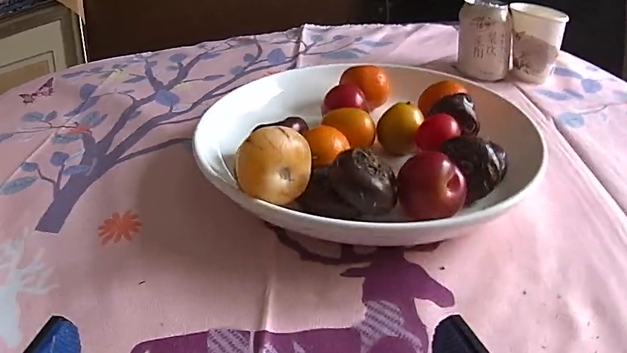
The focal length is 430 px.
Prompt: Verify: width of the pale yellow-orange fruit at (274, 158) > 80 mm? Return a boolean.
Response: False

Prompt: If I drew a straight line from the orange at (356, 123) to the pale yellow-orange fruit at (274, 158), how long would it be? No need to be exact.
Response: Around 95 mm

Prompt: What's the length of the vector from the white bowl at (297, 91) to the paper cup at (536, 28)? No need to be exact.
Response: Around 286 mm

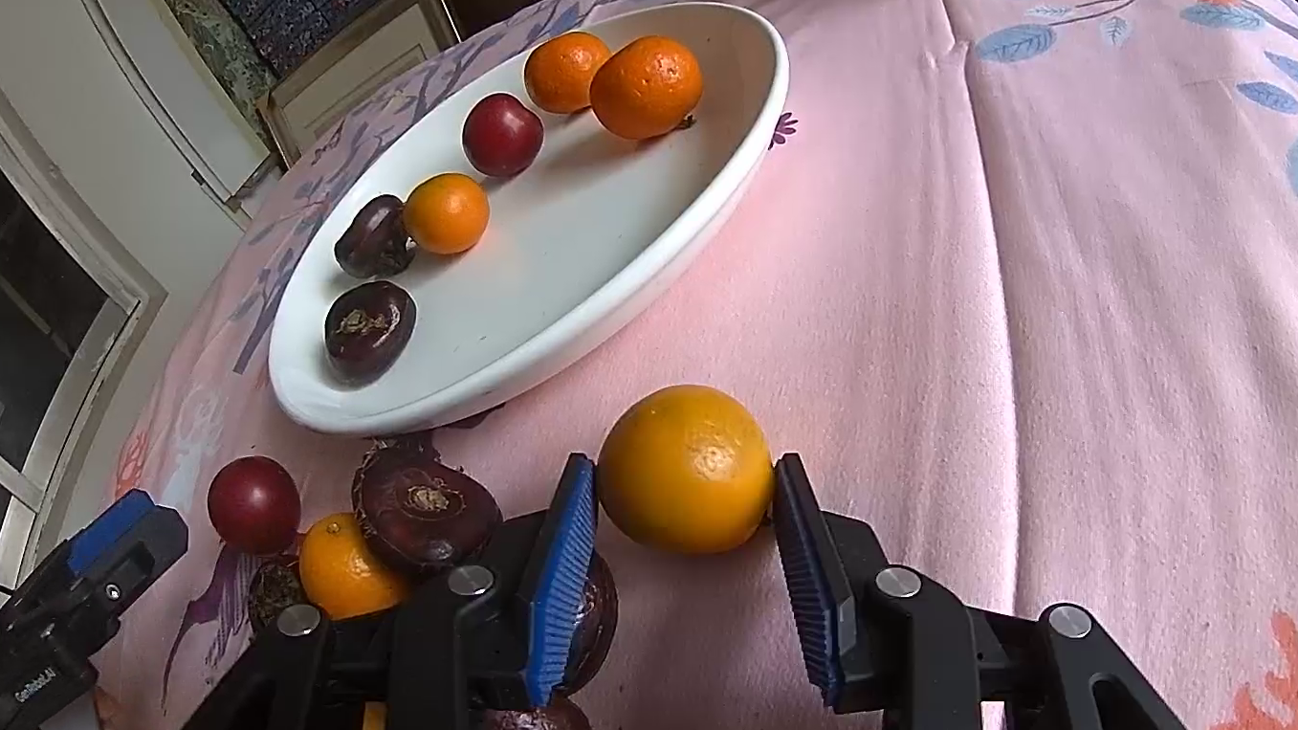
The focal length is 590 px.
Prompt: Verify: width of the yellow fruit at (685, 466) > 20 mm? Return a boolean.
Response: True

Prompt: If I drew a straight line from the yellow fruit at (685, 466) to the white plate at (605, 220), how long would it be? No need to be exact.
Response: Around 130 mm

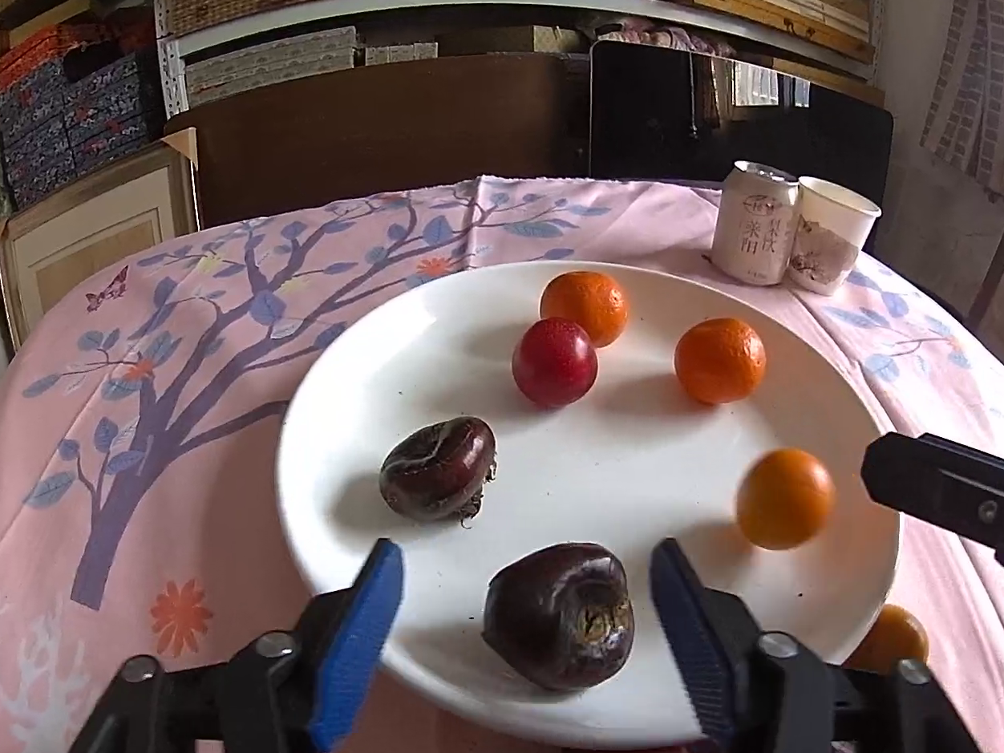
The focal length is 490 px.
Prompt: Verify: width of the red fruit at (556, 364) > 50 mm? Return a boolean.
Response: False

Prompt: If I drew a straight line from the dark brown round fruit at (435, 472) to the white plate at (622, 468), how long would it be? No need to be exact.
Response: Around 83 mm

